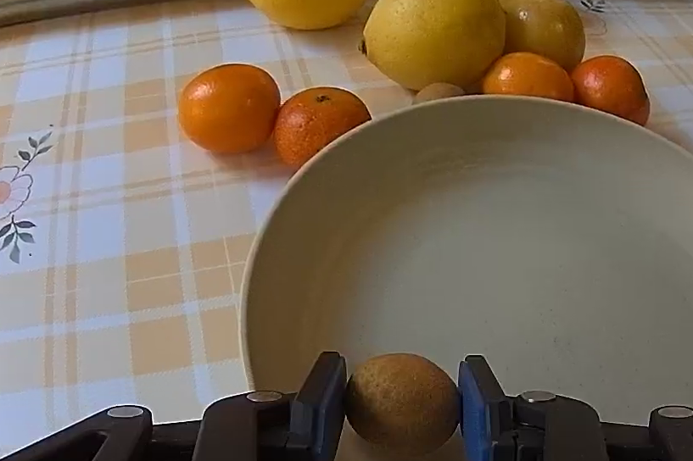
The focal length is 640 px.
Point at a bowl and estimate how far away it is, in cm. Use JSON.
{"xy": [548, 239], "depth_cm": 23.0}
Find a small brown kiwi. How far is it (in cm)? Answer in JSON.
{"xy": [398, 396], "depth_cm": 13.5}
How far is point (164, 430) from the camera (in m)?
0.094
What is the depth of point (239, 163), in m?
0.248
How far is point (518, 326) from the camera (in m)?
0.203
